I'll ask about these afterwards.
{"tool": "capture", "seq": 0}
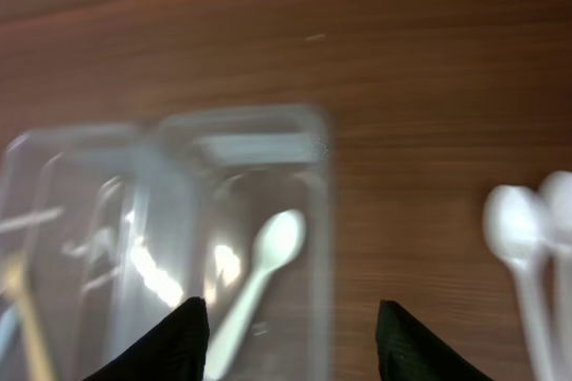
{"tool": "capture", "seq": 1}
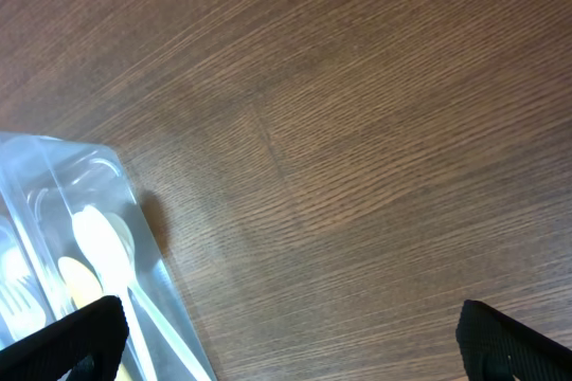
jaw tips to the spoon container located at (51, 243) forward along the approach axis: 0.18 metres
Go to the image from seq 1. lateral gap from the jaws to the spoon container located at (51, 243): 0.21 metres left
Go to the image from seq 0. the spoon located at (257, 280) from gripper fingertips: 0.22 metres
